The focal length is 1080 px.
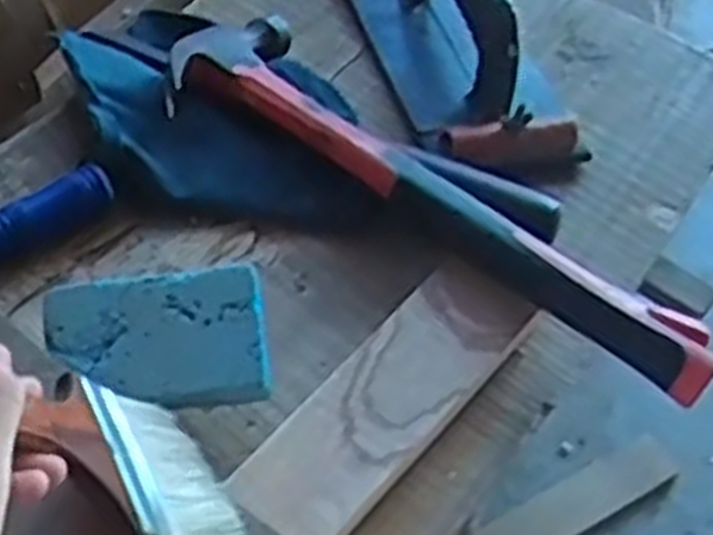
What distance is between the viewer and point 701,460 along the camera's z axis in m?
0.943

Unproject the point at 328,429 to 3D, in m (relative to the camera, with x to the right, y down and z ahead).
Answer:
(-0.014, 0.071, 0.490)

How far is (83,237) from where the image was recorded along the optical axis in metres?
0.560

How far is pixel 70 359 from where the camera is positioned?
0.474 meters

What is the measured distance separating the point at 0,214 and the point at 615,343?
0.303 m

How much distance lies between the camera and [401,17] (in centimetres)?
73.2

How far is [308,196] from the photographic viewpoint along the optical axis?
1.936 feet

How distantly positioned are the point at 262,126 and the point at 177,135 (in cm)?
4.9

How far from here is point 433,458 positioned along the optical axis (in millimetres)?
522

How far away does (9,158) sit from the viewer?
23.06 inches

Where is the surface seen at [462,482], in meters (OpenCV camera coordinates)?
(0.046, 0.098, 0.520)

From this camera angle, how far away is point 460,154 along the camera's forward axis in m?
0.626

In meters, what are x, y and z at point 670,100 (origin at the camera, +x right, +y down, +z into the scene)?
(0.199, -0.110, 0.738)

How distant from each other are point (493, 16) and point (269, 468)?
319 mm

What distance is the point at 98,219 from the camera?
1.837 feet
